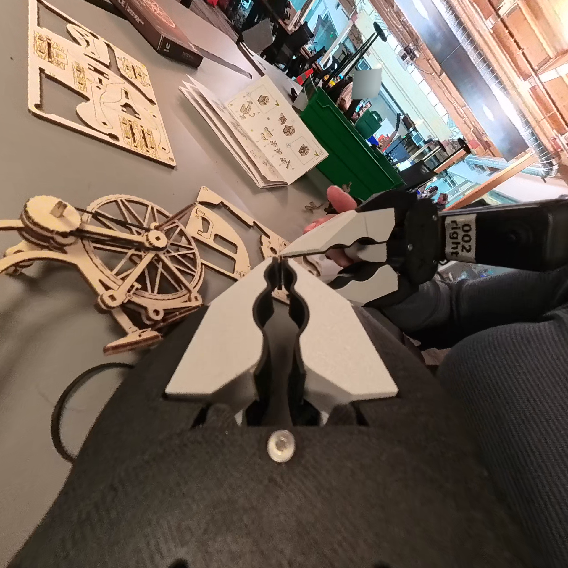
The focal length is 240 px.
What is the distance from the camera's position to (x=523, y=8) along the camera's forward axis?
381.6 cm

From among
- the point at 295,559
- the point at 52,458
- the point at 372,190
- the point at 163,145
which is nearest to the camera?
the point at 295,559

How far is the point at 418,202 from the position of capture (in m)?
0.20

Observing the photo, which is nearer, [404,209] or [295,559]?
[295,559]

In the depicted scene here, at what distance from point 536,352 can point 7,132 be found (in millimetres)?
409

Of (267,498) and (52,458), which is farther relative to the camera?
(52,458)

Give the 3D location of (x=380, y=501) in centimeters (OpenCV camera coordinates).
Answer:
(1.7, 3.9, 4.3)

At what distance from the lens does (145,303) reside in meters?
0.12

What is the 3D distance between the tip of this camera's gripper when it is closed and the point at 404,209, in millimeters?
117

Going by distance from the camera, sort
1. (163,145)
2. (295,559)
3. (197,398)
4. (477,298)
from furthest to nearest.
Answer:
(477,298)
(163,145)
(197,398)
(295,559)

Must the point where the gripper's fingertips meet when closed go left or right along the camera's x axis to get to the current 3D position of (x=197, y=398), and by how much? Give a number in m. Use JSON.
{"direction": "left", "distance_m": 0.023}

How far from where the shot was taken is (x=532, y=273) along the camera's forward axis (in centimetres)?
29.4

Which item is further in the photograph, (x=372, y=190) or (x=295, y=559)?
(x=372, y=190)

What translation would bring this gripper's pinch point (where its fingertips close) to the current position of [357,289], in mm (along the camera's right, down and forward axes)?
(56, 20, 29)

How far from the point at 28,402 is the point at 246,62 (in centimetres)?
88.7

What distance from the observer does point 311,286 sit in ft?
0.35

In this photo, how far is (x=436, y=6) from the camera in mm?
4053

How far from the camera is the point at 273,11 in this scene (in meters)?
3.26

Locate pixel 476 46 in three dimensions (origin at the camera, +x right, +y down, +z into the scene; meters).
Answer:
(3.291, -4.053, 4.069)

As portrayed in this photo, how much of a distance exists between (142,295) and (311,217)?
307 millimetres

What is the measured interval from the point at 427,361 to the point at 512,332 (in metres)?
0.17

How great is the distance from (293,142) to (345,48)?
250.42 inches

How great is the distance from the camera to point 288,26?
3.62 meters

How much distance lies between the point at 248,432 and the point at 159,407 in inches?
0.99

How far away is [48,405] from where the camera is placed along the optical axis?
0.09 meters

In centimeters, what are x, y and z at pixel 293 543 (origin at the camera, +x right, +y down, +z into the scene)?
(0.1, 4.2, 3.8)

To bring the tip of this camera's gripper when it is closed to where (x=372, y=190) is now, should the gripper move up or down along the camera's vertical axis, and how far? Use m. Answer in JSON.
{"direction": "up", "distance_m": 0.221}
